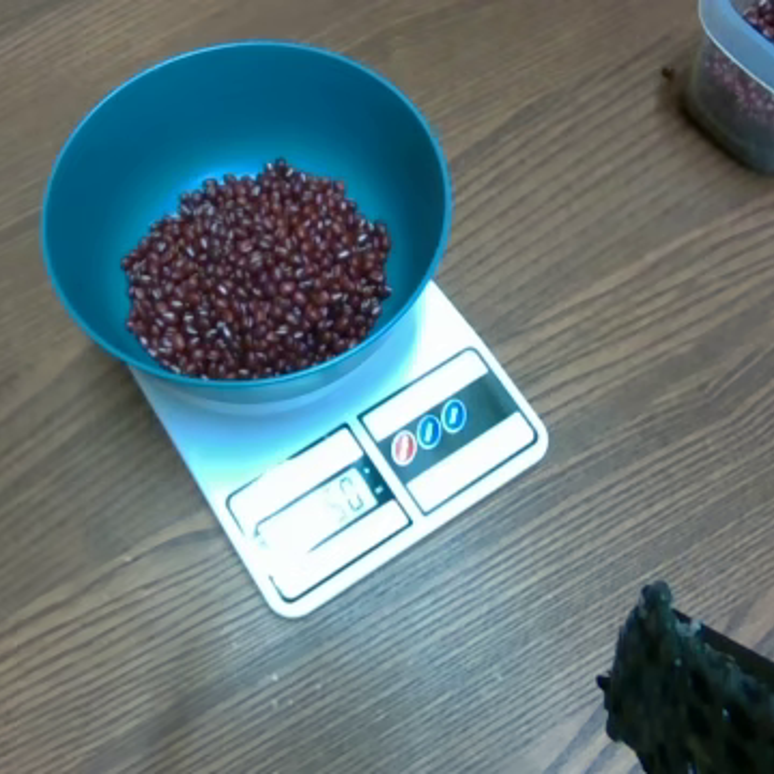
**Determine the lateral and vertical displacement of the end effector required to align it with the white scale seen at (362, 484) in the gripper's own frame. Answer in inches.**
right by 1.2 inches; down by 4.3 inches

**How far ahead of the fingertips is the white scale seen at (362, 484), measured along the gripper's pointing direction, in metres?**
0.199 metres

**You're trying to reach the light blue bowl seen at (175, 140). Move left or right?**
left

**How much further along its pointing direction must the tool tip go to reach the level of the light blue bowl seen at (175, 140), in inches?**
11.4 inches

